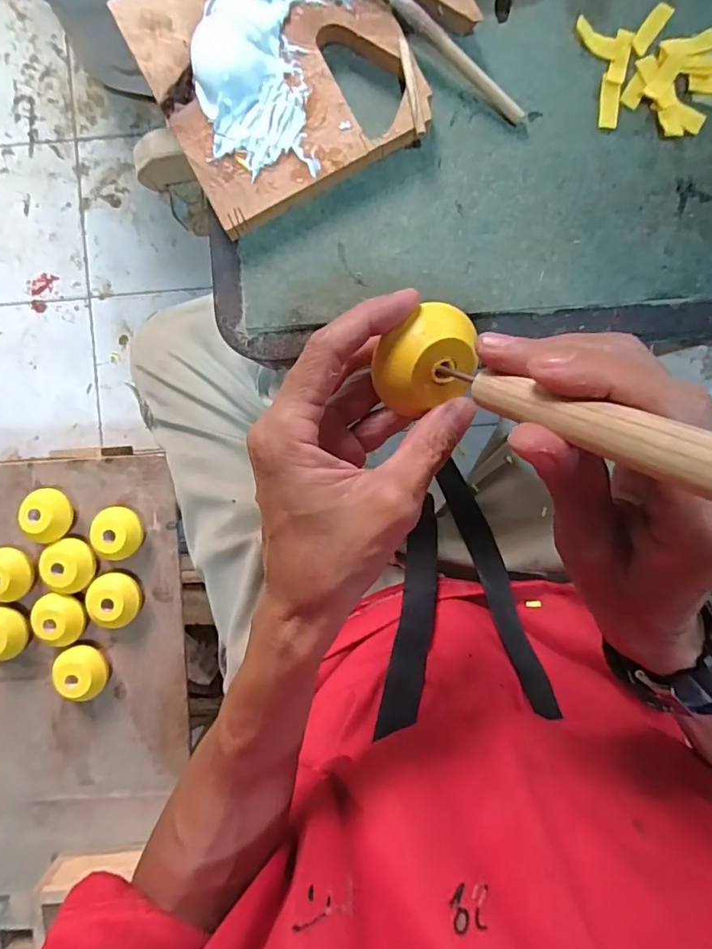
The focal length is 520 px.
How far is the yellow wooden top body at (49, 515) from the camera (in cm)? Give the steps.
Edge pixels: (17, 515), (74, 515)
True size ~ 5.4 cm
Size in pixels = 74 - 17 = 57 px
Depth = focal length * true size / size in pixels = 520 * 5.4 / 57 = 49.3 cm
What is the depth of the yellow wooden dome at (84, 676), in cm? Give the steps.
Edge pixels: (51, 672), (110, 672)
True size ~ 5.5 cm
Size in pixels = 110 - 51 = 59 px
Depth = focal length * true size / size in pixels = 520 * 5.5 / 59 = 48.5 cm
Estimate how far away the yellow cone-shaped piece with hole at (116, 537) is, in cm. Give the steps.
Edge pixels: (116, 505), (116, 562)
True size ~ 5.3 cm
Size in pixels = 562 - 505 = 57 px
Depth = focal length * true size / size in pixels = 520 * 5.3 / 57 = 48.4 cm
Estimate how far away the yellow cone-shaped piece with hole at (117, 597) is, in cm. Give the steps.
Edge pixels: (84, 600), (143, 600)
True size ~ 5.5 cm
Size in pixels = 143 - 84 = 59 px
Depth = focal length * true size / size in pixels = 520 * 5.5 / 59 = 48.5 cm
